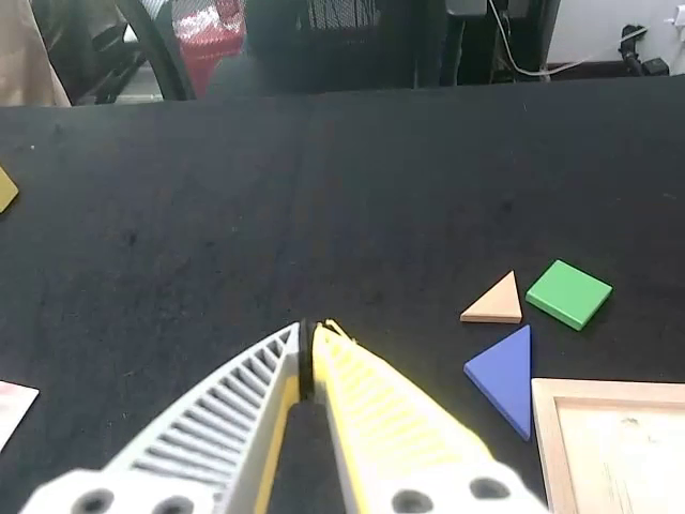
1. What's the depth to the surface at (80, 86)?
The distance from the camera to the surface at (80, 86) is 53.5 in.
2. Is the tan triangle located at (495, 301) less than 4.9 in out from the lens? Yes or no?
no
3. distance the tan triangle located at (495, 301) and the surface at (286, 239)
The actual distance between the tan triangle located at (495, 301) and the surface at (286, 239) is close to 6.1 in.
4. Determine whether the surface at (478, 425) is located at a distance greater than 20 in from the camera. Yes or no?
no
